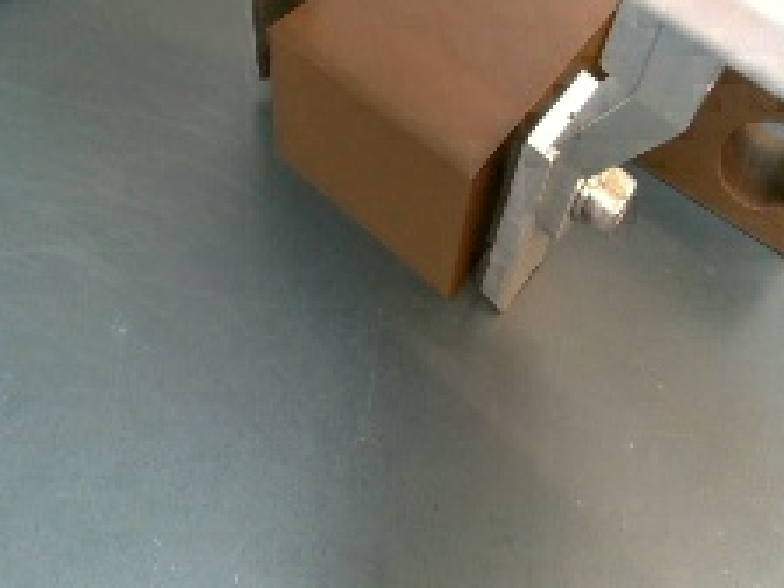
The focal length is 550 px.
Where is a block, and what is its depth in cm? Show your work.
Pixel: (400, 89)
Edge pixels: (295, 14), (512, 135)
Apparent size = sqrt((512 - 295)^2 + (135 - 14)^2) = 248 px
True size ≈ 5.8 cm
Depth = focal length * true size / apparent size = 550 * 5.8 / 248 = 12.9 cm
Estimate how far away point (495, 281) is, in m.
0.126
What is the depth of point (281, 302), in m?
0.130
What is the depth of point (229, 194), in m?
0.148
